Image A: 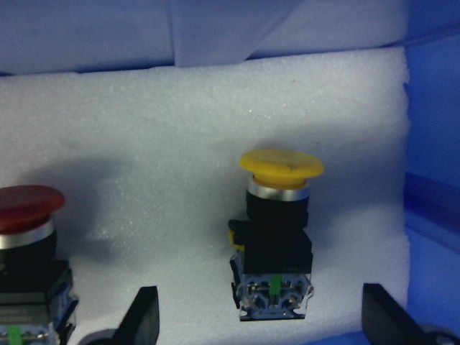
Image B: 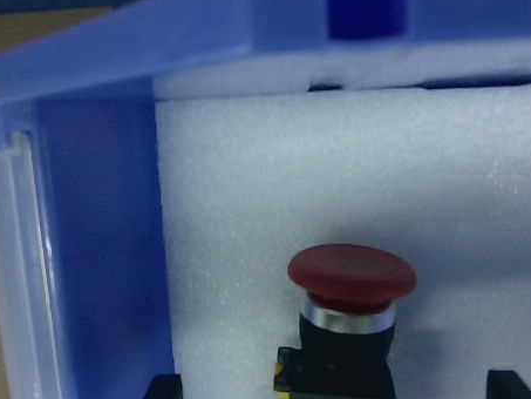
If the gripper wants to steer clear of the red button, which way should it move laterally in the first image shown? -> right
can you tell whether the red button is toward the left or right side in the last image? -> right
